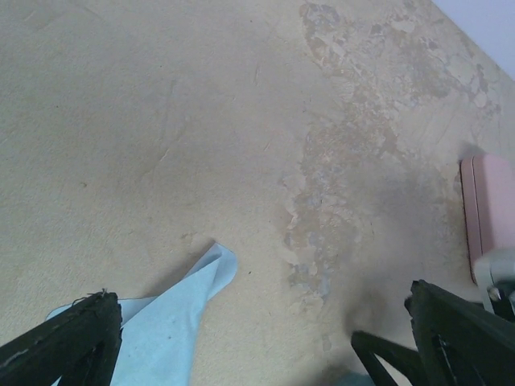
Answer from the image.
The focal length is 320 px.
- lateral correction for the pink case near x=487, y=177: Right
- gripper approach offset of the pink case near x=487, y=177: 27.8 cm
- the light blue cloth near x=159, y=325 side relative to gripper (left/right): Left
- the light blue cloth near x=159, y=325 forward distance from tips along the gripper's pointing direction: 6.7 cm
